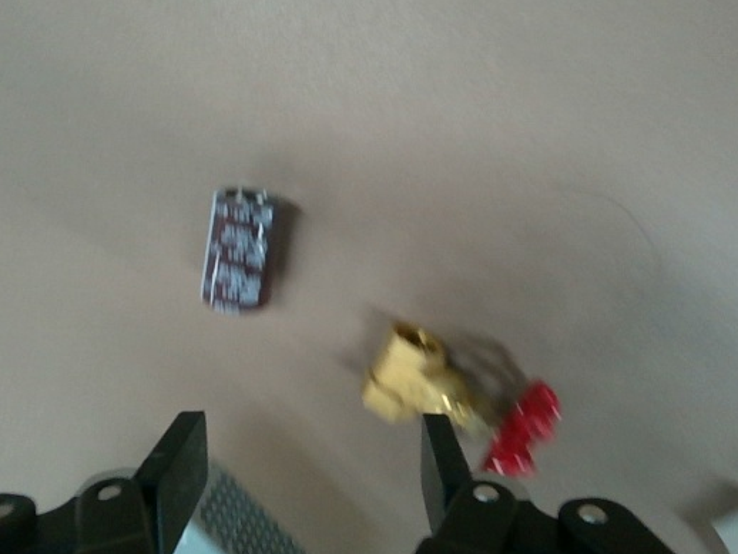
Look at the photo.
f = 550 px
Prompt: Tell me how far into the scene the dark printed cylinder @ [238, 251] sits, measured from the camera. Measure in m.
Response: Looks like 0.221 m.

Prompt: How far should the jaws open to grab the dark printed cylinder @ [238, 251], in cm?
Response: Best guess: 2.5 cm.

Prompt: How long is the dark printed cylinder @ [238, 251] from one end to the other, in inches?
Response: Approximately 2.0 in.

